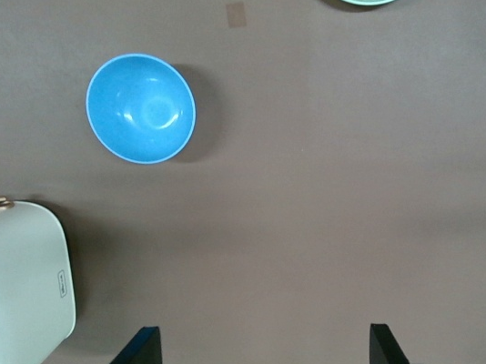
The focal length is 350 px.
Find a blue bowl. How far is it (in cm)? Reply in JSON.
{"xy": [139, 99], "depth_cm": 48.4}
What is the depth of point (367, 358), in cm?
61.6
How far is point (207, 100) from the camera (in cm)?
49.6
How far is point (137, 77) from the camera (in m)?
0.469
